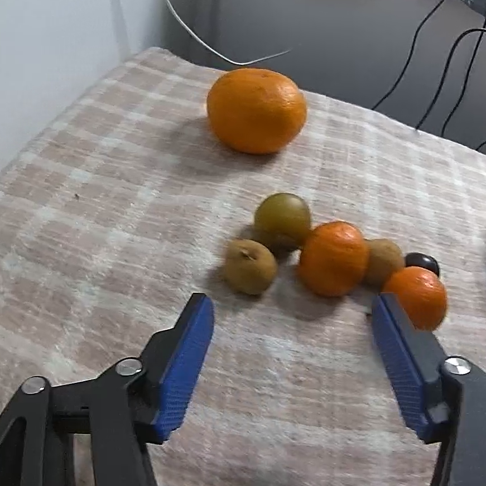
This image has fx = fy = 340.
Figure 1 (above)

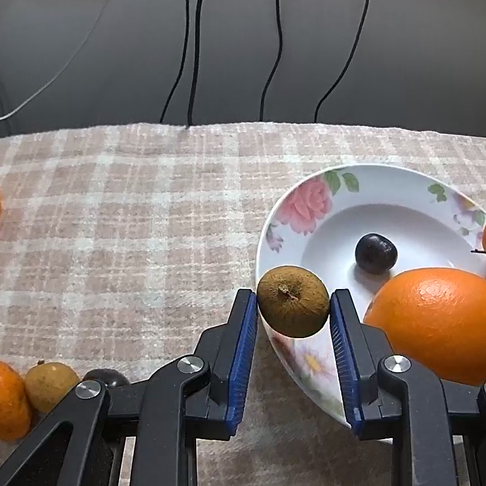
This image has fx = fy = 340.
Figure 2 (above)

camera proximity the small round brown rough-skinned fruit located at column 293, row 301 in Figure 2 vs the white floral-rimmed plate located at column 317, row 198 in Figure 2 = the small round brown rough-skinned fruit
